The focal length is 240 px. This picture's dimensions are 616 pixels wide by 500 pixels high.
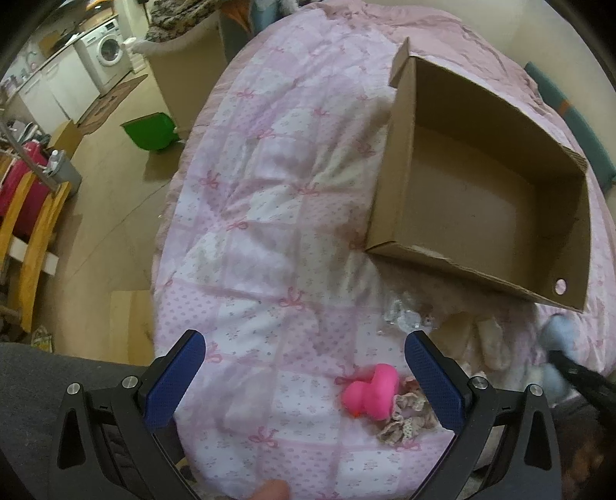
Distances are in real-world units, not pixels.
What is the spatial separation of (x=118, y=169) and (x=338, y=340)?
4.351ft

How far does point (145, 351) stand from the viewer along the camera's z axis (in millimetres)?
496

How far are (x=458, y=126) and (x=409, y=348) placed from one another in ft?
0.870

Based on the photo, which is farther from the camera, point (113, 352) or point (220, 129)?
point (113, 352)

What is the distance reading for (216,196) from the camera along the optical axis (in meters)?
0.254

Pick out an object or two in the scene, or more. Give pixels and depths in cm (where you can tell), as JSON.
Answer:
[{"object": "green bin", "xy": [152, 131], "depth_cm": 74.4}, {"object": "pink soft duck", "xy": [372, 390], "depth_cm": 15.7}, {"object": "wooden chair", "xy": [35, 239]}, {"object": "frilly patterned scrunchie", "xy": [404, 419], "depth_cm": 16.6}, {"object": "clear wrapper", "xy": [400, 315]}]

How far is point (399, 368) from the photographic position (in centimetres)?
19.1

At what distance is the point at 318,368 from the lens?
0.190 metres

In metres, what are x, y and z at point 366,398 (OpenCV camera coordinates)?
(0.047, 0.106, 0.158)

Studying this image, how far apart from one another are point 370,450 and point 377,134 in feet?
1.189

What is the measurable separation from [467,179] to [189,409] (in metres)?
0.381

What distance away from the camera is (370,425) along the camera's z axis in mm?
167

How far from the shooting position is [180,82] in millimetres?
533

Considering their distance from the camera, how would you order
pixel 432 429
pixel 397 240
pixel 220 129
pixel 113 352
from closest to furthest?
pixel 397 240, pixel 432 429, pixel 220 129, pixel 113 352

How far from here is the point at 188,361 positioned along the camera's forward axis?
0.289 feet

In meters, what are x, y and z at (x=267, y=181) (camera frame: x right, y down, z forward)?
(-0.042, -0.089, 0.250)

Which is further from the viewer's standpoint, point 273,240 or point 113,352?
point 113,352

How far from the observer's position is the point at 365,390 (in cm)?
16.4
